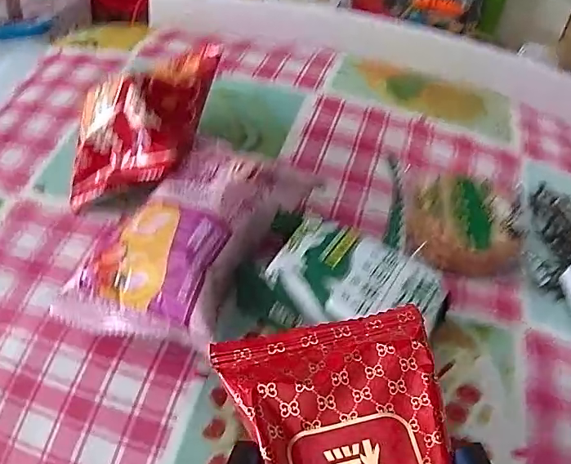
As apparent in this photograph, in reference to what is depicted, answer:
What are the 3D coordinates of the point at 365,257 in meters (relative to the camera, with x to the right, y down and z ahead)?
(0.029, 0.009, 0.184)

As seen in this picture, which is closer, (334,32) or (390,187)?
(390,187)

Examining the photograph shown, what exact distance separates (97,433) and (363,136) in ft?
0.653

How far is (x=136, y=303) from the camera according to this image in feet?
0.532

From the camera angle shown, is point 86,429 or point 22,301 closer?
point 86,429

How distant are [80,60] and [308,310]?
24.7cm

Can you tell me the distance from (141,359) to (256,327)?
0.045 metres

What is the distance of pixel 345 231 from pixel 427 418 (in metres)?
0.095

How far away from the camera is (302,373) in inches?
4.65

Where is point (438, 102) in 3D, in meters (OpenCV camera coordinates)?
(0.093, -0.084, 0.300)

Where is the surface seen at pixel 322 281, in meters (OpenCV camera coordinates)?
(0.013, 0.017, 0.173)

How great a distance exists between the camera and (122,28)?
33.6 cm

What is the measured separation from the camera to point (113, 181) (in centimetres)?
21.4

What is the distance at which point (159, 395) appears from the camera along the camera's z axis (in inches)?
6.51

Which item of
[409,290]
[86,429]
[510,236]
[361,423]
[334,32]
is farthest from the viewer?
[334,32]

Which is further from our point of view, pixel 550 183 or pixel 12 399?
pixel 550 183

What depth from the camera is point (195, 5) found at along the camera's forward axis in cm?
37.3

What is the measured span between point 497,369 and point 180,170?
0.492 ft

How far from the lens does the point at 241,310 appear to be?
0.630 ft

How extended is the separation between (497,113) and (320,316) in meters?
0.215

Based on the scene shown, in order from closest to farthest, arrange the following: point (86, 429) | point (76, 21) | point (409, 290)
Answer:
point (86, 429), point (409, 290), point (76, 21)

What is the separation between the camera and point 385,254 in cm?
18.7

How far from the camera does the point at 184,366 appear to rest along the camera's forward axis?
174 mm
